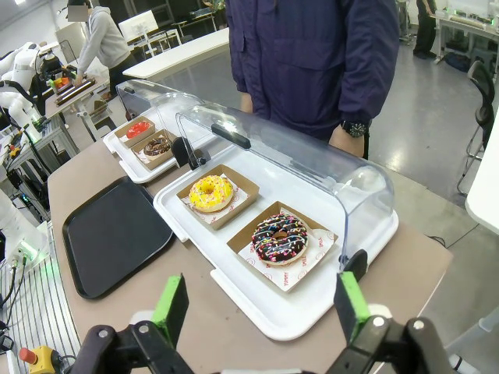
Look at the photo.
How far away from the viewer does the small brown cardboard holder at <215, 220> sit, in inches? 21.1 inches
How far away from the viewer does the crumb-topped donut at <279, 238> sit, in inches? 18.0 inches
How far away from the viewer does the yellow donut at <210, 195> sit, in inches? 22.2 inches
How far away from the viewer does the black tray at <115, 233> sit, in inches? 24.5 inches
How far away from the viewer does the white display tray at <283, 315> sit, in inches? 15.4 inches
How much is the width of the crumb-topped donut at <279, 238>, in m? 0.091 meters
